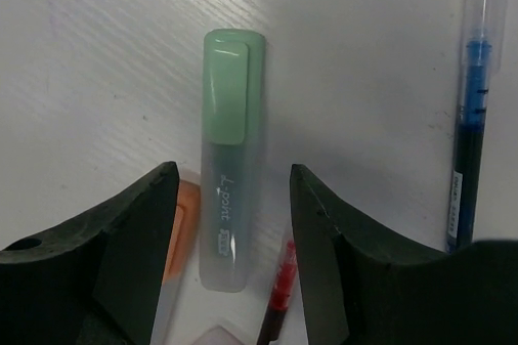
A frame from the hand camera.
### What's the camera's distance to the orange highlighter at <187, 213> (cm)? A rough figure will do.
about 18 cm

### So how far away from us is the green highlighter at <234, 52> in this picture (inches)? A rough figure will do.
about 6 in

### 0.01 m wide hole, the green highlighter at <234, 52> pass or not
no

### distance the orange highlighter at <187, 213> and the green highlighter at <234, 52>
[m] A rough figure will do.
about 0.07 m

